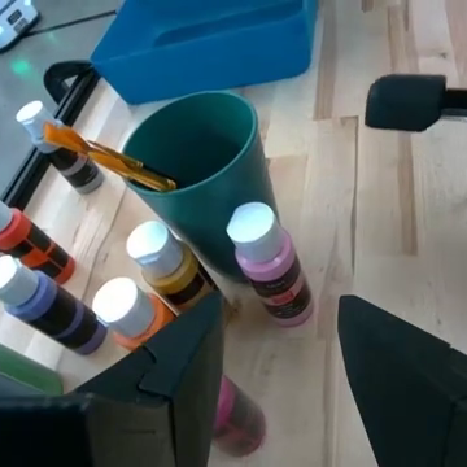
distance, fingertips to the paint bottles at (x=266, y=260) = 4.7 in
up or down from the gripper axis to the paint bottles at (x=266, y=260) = down
